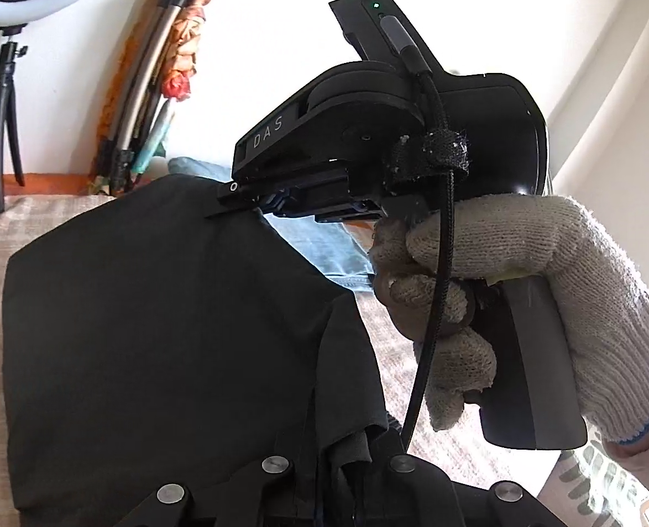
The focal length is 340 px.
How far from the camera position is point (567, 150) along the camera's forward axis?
0.887 metres

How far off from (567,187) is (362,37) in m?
1.292

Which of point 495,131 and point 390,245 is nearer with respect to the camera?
point 495,131

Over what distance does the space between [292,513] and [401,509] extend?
0.025 m

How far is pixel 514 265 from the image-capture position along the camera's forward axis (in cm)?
9.3

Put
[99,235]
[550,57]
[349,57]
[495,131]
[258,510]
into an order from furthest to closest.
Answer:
[550,57]
[349,57]
[99,235]
[495,131]
[258,510]

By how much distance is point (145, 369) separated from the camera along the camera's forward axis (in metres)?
0.129

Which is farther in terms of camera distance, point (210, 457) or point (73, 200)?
point (73, 200)

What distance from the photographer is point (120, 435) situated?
0.106m

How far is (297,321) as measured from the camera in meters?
0.160

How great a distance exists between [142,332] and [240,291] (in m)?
0.053

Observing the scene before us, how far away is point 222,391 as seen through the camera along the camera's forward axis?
5.17 inches

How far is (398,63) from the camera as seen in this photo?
109mm

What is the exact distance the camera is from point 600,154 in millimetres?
1025

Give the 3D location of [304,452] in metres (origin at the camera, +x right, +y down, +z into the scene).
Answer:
(-0.006, 0.050, 0.080)

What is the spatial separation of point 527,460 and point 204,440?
1.498 ft

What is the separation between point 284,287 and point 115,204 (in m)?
0.129

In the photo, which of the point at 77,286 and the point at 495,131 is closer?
the point at 495,131

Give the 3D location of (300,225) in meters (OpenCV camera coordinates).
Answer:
(-0.035, -0.055, 0.489)

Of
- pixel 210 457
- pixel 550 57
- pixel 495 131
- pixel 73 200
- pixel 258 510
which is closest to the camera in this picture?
pixel 258 510

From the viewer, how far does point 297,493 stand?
0.065m

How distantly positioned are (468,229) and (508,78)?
2.14 inches

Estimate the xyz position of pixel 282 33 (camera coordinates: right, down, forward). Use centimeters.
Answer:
(-6.7, -35.4, 42.9)
